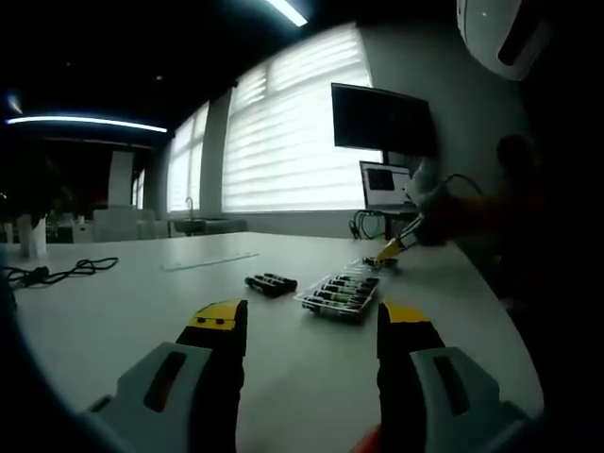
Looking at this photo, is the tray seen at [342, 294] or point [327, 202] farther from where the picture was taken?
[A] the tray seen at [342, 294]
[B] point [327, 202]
B
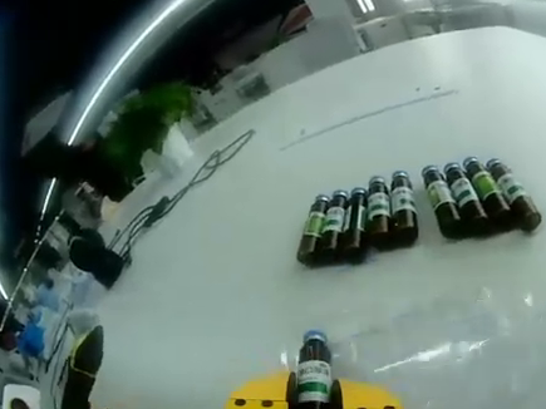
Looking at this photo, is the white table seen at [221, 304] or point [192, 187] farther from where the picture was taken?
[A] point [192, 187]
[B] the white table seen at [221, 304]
A
